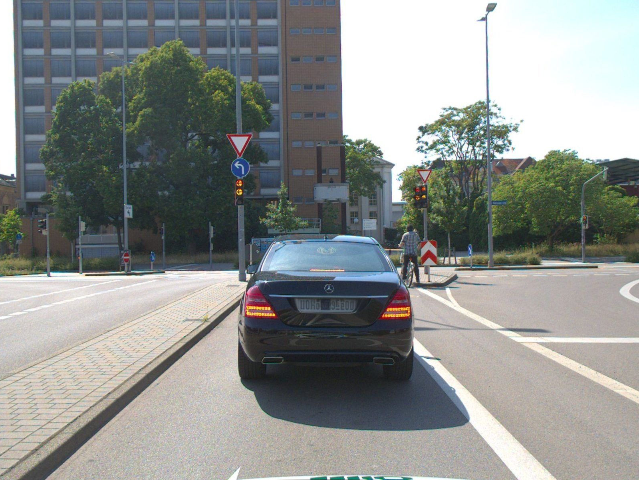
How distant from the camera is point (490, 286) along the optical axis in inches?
783

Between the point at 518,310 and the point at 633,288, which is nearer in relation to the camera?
the point at 518,310

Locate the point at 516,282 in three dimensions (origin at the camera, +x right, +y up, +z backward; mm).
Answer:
(6461, -1331, -21094)

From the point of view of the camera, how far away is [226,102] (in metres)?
59.8

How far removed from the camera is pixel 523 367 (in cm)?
763

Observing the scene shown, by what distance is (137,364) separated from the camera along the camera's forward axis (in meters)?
7.08

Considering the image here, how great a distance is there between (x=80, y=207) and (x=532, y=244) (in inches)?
1563

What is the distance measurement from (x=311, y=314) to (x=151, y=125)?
176 ft

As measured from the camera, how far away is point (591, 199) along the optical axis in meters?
52.5

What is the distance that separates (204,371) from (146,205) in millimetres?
51342

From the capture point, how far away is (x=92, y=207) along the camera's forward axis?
58.8 meters

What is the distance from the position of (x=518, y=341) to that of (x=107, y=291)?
1424cm

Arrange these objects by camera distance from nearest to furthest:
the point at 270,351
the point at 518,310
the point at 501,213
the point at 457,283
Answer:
1. the point at 270,351
2. the point at 518,310
3. the point at 457,283
4. the point at 501,213

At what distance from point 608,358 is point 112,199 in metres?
51.9

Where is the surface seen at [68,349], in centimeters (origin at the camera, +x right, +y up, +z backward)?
(-315, -130, -815)

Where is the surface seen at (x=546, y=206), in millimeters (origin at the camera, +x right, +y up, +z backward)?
(17429, 2477, -49301)

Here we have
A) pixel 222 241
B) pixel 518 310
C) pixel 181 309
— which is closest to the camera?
pixel 181 309

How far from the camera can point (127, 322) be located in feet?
35.2

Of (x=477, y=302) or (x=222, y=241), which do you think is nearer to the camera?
(x=477, y=302)

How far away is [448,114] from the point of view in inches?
2901

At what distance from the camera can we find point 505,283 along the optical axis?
67.8 feet

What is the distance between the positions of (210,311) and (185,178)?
4743cm

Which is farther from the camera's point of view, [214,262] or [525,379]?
[214,262]
